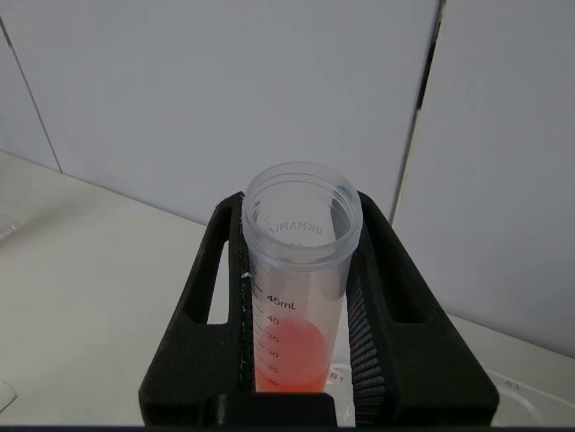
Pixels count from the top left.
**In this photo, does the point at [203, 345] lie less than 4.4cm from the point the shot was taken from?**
No.

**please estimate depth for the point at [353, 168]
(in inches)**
11.1

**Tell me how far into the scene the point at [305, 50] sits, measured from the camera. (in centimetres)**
25.1

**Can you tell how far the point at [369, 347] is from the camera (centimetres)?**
8.3

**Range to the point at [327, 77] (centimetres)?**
25.5

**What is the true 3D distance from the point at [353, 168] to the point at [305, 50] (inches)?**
3.4

